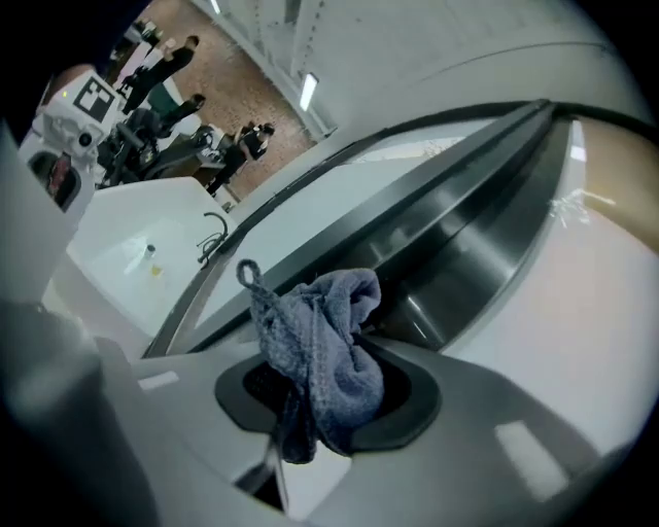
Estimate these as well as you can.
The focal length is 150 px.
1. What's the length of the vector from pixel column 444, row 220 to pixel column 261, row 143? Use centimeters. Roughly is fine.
263
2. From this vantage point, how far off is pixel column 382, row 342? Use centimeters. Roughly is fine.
9
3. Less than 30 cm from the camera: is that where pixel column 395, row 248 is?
Yes
